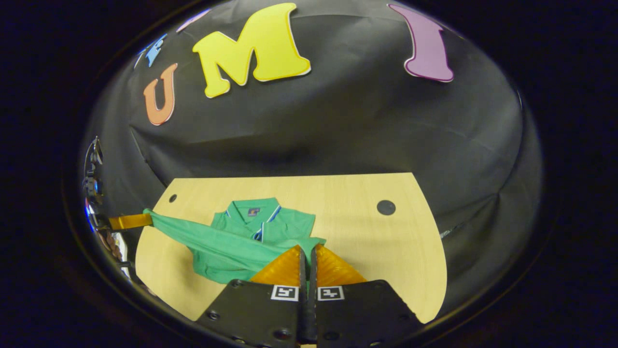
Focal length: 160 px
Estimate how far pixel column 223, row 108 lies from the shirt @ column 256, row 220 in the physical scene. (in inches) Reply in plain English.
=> The distance from the shirt @ column 256, row 220 to pixel column 223, row 108 is 15.2in.
